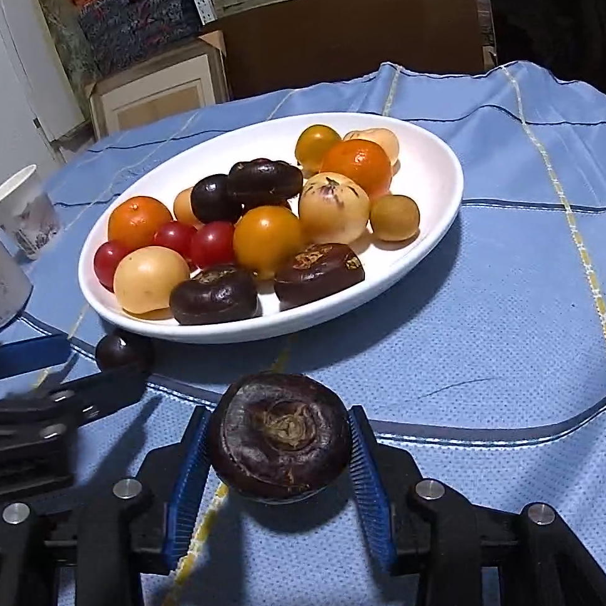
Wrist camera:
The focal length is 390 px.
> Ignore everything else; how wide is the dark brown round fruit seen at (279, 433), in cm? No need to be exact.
4 cm
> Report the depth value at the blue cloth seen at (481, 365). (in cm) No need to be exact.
15 cm
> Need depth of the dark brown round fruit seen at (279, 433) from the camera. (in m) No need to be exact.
0.11 m
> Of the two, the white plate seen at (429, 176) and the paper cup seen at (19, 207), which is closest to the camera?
The white plate
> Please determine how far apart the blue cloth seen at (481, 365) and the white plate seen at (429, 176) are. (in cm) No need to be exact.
13 cm
